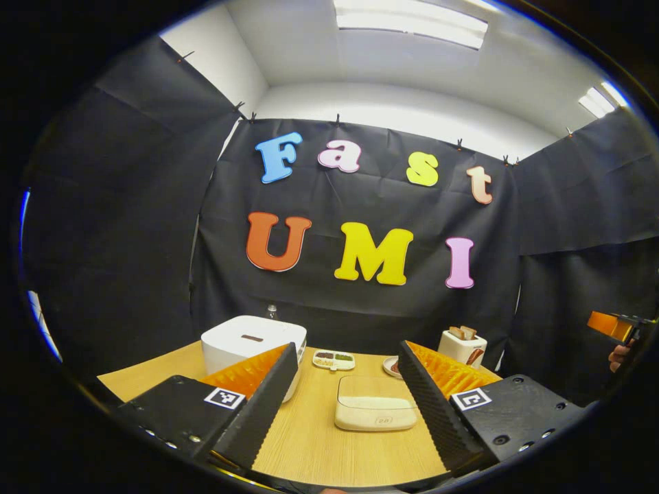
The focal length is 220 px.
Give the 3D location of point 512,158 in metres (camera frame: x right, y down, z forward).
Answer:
(1.229, -0.719, 0.999)

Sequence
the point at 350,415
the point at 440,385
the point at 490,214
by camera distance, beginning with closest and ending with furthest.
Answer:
the point at 440,385
the point at 350,415
the point at 490,214

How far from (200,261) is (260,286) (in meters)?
0.343

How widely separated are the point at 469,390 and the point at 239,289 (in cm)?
100.0

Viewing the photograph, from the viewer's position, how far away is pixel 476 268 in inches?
34.77

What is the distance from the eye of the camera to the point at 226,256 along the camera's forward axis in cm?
94.0

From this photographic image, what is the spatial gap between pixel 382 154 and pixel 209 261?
102.1 centimetres

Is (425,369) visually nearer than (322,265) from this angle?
Yes

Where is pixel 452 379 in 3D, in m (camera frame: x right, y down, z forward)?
(0.058, 0.075, 0.076)

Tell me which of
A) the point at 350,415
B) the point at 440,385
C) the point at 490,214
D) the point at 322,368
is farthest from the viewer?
the point at 490,214

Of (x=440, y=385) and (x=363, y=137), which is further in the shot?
(x=363, y=137)

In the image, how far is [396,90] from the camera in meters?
1.159

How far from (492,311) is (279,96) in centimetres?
203.6

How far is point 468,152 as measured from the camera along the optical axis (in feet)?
3.186

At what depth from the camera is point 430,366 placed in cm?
9.5

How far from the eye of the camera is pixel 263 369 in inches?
4.00

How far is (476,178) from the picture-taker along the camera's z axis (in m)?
0.930

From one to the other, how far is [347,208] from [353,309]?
19.86 inches

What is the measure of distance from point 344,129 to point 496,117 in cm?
141.3

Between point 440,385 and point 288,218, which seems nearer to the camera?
point 440,385

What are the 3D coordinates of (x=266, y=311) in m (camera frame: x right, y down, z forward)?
(-0.290, 0.324, 0.915)

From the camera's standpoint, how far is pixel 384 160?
3.213 ft

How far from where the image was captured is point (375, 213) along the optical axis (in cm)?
94.9
